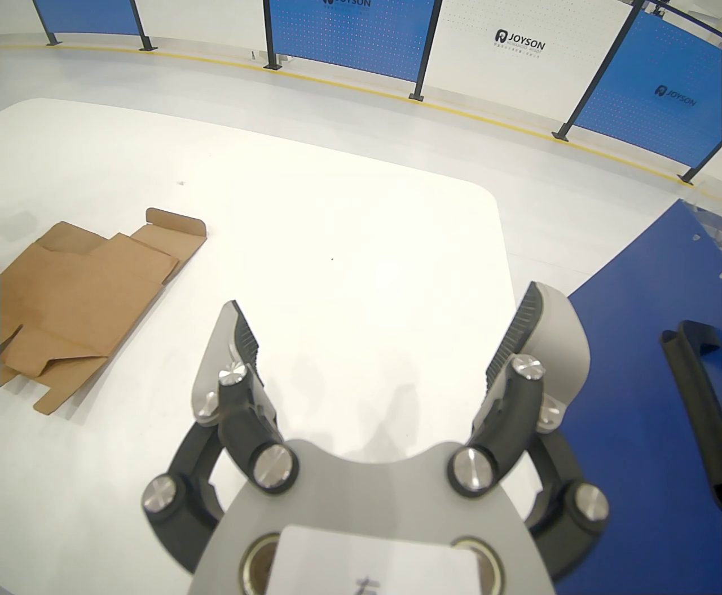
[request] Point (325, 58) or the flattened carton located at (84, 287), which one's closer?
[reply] flattened carton located at (84, 287)
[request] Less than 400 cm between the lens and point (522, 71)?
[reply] yes
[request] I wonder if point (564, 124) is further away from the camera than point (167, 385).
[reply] yes
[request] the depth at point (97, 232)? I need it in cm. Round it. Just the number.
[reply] 30
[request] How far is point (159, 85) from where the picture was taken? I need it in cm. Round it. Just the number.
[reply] 221
